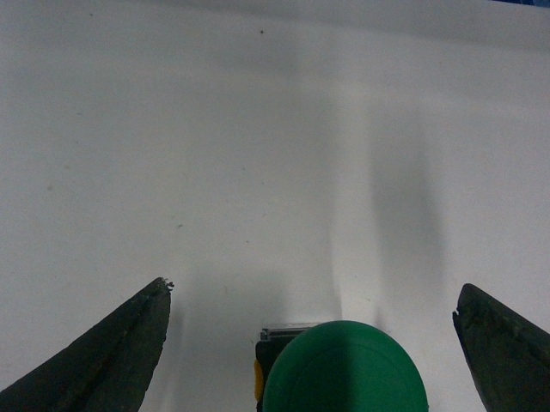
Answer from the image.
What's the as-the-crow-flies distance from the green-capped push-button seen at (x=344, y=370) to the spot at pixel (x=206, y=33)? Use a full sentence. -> A straight line from the green-capped push-button seen at (x=344, y=370) to the spot at pixel (x=206, y=33) would be 184 mm long.
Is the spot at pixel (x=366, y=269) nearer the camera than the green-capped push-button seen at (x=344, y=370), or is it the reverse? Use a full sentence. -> Comparing how far the spot at pixel (x=366, y=269) and the green-capped push-button seen at (x=344, y=370) are from the camera, the nearer is the green-capped push-button seen at (x=344, y=370).
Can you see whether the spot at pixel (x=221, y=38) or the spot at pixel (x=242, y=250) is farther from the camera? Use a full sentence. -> Of the pair the spot at pixel (x=221, y=38) and the spot at pixel (x=242, y=250), the one farther out is the spot at pixel (x=221, y=38).
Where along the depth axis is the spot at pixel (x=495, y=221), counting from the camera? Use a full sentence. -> The estimated depth of the spot at pixel (x=495, y=221) from the camera is 180 mm.
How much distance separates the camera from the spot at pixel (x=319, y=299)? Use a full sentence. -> The depth of the spot at pixel (x=319, y=299) is 155 mm.
